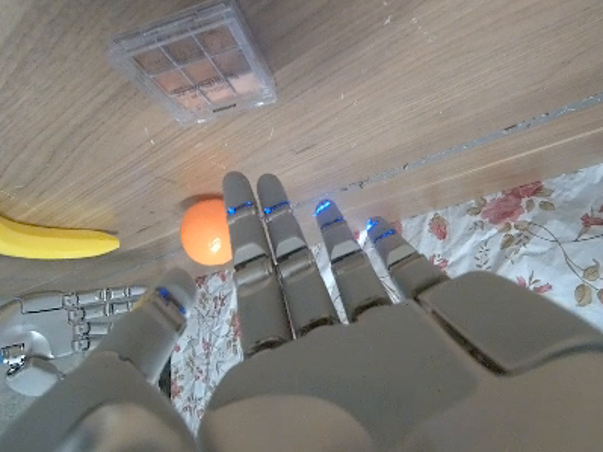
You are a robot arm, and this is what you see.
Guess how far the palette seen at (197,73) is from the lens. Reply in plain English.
The distance between the camera and the palette seen at (197,73) comes out to 196 mm.
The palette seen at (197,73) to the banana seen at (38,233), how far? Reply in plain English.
The palette seen at (197,73) and the banana seen at (38,233) sit about 332 mm from each other.
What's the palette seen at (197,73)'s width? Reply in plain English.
The palette seen at (197,73) measures 71 mm across.
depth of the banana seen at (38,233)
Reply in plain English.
The banana seen at (38,233) is at a depth of 397 mm.
